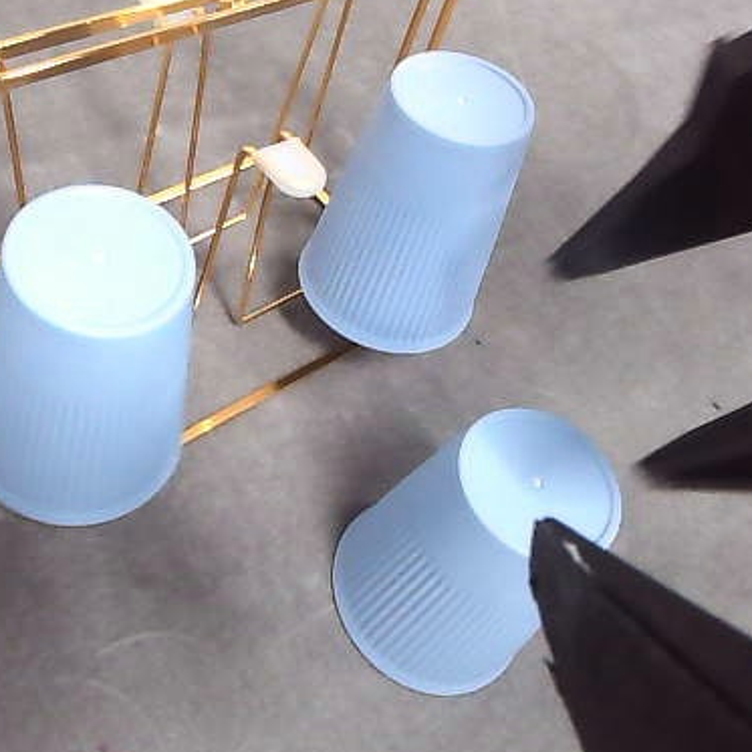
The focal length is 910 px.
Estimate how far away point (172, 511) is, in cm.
39.1
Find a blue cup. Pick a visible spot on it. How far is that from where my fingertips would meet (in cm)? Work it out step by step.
Where the fingertips would meet: at (254, 551), depth ≈ 12.3 cm
Blue cup: at (73, 402), depth ≈ 27.2 cm
Ahead = object depth - fingertip depth = 27.2 - 12.3 = 14.9 cm
Right of the fingertips ≈ -5.3 cm
Down from the fingertips ≈ -0.9 cm
Straight-line distance = √(ahead² + right² + down²) = √(14.9² + (-5.3)² + (-0.9)²) = 15.8 cm
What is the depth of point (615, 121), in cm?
60.4
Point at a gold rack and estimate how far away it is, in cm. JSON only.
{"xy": [1, 57], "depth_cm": 27.3}
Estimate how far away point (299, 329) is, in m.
0.46
